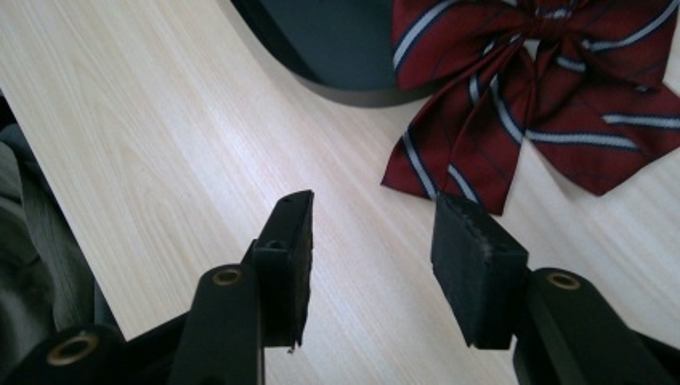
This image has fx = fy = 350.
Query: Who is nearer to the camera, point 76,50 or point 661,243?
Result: point 661,243
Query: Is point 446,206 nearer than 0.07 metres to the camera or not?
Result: Nope.
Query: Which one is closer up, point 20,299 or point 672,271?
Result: point 672,271
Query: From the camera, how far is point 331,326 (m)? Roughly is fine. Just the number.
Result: 0.20
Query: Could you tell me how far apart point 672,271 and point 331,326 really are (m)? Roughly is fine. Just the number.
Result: 0.17
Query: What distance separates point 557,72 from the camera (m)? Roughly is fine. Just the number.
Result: 0.16
